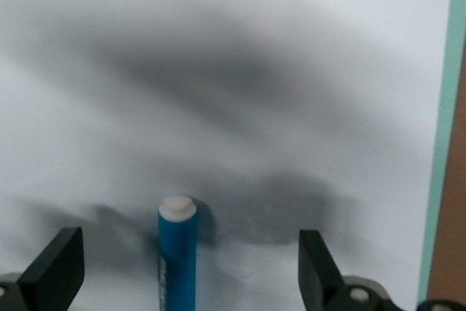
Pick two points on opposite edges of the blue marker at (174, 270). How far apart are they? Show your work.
Actual size: about 1.5 cm
Opposite edges: (158, 270), (195, 270)
Apparent size = 195 - 158 = 37 px
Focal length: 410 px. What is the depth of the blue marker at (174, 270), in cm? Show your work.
Depth = focal length * actual size / apparent size = 410 * 1.5 / 37 = 16.6 cm
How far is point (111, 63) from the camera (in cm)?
16.0
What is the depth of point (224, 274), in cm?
18.1
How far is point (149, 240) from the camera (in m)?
0.18
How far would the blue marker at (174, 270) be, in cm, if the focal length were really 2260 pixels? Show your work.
Depth = focal length * actual size / apparent size = 2260 * 1.5 / 37 = 91.6 cm
